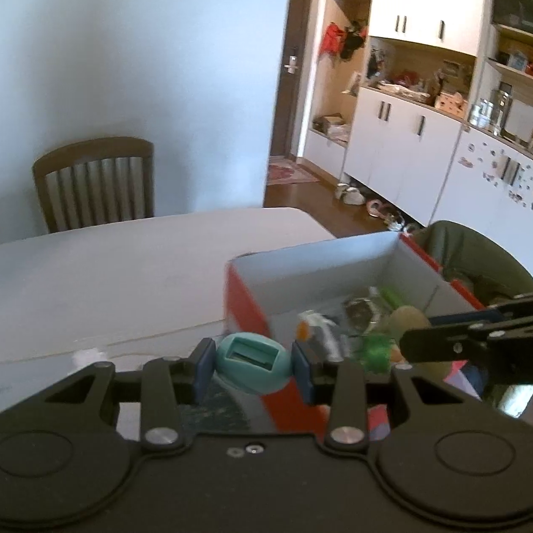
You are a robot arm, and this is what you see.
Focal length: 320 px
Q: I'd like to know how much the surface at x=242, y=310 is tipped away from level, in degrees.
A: approximately 90 deg
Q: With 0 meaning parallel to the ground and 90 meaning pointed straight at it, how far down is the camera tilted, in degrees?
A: approximately 38 deg
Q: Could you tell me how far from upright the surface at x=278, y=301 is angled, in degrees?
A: approximately 3 deg
